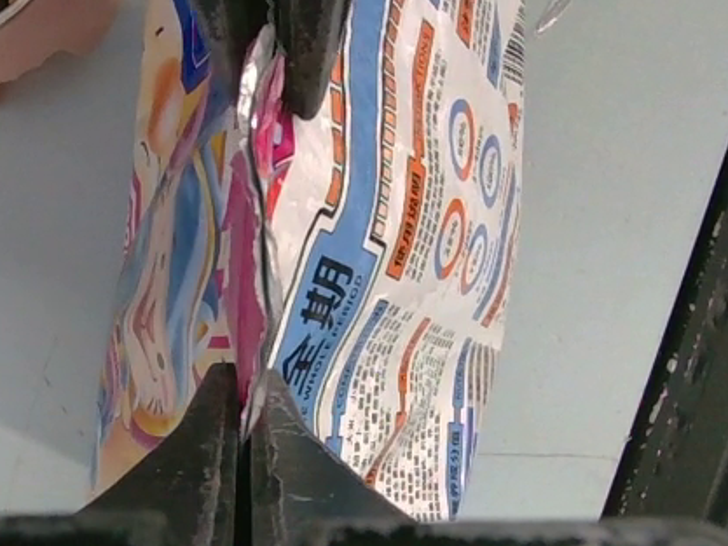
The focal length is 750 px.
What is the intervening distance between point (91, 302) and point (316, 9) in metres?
0.336

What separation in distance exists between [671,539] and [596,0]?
0.448m

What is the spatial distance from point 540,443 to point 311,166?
0.299 metres

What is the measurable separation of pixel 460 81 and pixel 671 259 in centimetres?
23.9

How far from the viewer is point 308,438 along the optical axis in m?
0.104

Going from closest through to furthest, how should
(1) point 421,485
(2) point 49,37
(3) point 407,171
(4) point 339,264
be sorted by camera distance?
(4) point 339,264 → (3) point 407,171 → (1) point 421,485 → (2) point 49,37

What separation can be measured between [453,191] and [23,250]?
0.937 feet

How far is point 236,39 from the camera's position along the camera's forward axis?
0.121 meters

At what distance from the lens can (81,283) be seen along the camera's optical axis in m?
0.410

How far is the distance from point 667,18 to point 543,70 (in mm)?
72

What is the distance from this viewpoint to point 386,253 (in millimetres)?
193

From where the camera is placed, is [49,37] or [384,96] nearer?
[384,96]

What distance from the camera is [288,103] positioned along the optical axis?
0.142 metres

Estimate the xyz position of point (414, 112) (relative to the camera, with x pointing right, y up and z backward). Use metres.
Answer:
(0.013, 0.042, -0.203)

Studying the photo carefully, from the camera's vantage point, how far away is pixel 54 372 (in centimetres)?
40.4

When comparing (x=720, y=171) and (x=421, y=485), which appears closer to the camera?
(x=421, y=485)

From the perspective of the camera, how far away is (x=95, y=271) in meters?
0.410

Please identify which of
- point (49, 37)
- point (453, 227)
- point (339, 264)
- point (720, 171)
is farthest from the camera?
point (720, 171)

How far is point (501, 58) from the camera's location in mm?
281

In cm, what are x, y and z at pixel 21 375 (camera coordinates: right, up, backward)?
(-19.4, -5.9, -40.3)

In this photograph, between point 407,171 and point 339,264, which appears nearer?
point 339,264

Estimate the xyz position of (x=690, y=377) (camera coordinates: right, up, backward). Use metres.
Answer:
(0.168, -0.055, -0.416)

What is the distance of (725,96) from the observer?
1.427 feet
